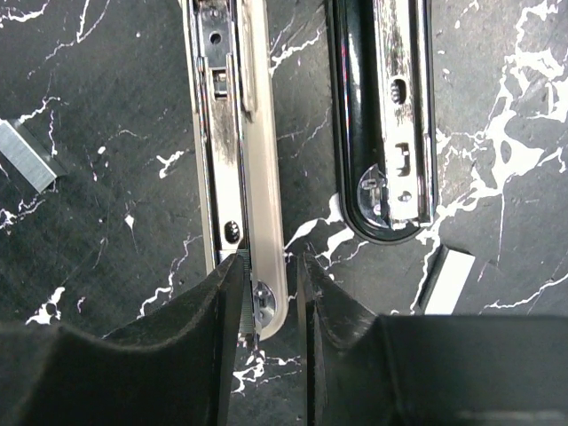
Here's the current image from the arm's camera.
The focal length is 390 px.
**Which one is closer to the lens, the spot at (200, 124) or the spot at (530, 243), in this image?**
The spot at (200, 124)

**Answer this for the image: the spot at (135, 59) closer to the camera than the spot at (211, 401)? True or false?**
False

**Give me the range from the camera to the spot at (484, 36). I need it in cm. A rough figure will do.**
15 centimetres

**Give me the range from the camera to the spot at (31, 112). I need it in cm. A rough figure will do.**
17 centimetres

**Would you say the spot at (256, 181) lies more than 7.4 centimetres from where the camera is? True or false?**
True

**What's the straight distance from the spot at (530, 243) over to the spot at (31, 112), in cm? A rough figure will do.**
23 centimetres

